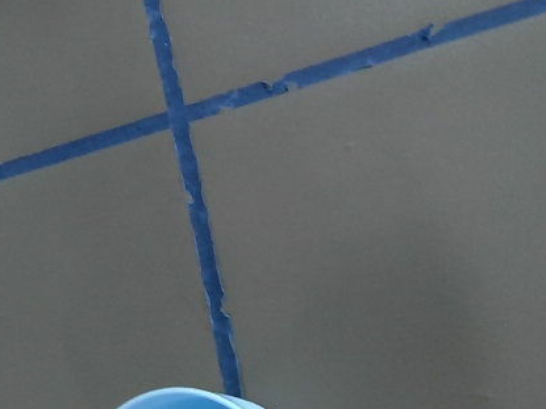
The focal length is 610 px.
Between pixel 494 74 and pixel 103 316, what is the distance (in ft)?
0.73

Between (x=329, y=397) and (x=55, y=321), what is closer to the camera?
(x=329, y=397)

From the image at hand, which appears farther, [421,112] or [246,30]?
[246,30]

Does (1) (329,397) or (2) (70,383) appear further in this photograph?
(2) (70,383)

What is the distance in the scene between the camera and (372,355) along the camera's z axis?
27.6 cm

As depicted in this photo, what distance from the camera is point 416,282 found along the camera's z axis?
0.28m

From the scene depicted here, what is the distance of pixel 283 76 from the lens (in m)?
0.31

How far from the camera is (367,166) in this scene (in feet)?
0.97

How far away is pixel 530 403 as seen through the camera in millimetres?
262

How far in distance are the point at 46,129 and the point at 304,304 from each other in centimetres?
17.2

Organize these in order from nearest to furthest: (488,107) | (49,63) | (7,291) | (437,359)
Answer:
1. (437,359)
2. (488,107)
3. (7,291)
4. (49,63)

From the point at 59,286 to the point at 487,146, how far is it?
0.723ft

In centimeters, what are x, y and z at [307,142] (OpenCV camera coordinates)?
(1.6, -3.0, 30.3)

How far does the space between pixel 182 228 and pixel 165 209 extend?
14 mm

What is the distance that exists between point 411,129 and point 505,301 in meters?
0.09

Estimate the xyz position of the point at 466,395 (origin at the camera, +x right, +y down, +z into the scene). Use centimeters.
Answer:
(8.3, 8.2, 26.6)

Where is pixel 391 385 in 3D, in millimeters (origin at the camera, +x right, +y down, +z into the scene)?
(52, 80, 272)

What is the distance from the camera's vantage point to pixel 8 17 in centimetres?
35.1

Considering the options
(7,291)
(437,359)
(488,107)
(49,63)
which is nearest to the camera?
(437,359)

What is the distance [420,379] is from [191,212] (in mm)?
133

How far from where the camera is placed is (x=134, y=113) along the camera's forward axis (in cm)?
32.3

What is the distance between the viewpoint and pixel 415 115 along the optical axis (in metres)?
0.30

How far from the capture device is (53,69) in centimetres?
33.8
